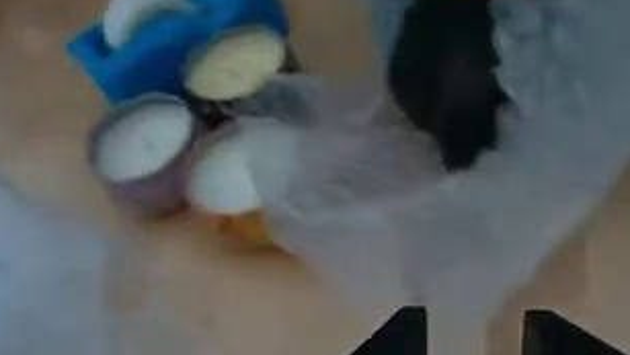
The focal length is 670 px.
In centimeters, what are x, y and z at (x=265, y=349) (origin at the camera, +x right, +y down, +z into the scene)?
(-2.2, 7.9, 30.7)

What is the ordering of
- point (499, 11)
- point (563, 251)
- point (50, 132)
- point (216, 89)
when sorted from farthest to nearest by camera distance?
point (50, 132) > point (216, 89) > point (563, 251) > point (499, 11)

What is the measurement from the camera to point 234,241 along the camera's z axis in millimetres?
347

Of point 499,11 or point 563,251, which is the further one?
point 563,251

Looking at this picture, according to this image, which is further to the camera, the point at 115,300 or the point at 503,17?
the point at 115,300

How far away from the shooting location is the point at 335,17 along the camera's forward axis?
429mm

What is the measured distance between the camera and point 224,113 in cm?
36.3

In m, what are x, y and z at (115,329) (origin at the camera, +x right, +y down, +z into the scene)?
(-0.094, 0.073, 0.331)

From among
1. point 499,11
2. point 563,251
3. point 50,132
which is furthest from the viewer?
point 50,132

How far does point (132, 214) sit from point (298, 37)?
148 millimetres

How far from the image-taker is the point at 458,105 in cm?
26.3

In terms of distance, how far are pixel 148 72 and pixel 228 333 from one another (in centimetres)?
15.4

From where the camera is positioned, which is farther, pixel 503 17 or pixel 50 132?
pixel 50 132

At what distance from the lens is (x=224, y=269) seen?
33.8 cm

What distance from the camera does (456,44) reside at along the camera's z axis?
0.840ft

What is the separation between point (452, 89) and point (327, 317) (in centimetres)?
12.0

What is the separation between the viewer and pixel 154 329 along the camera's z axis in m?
0.327

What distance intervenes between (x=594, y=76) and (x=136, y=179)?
221mm

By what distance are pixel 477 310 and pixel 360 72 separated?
0.549 ft

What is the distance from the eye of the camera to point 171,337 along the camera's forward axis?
32.3cm

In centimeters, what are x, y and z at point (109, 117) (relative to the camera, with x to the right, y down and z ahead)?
(-10.8, -3.1, 37.6)

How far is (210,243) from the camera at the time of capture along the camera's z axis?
13.80 inches

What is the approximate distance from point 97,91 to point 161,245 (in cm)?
13.7
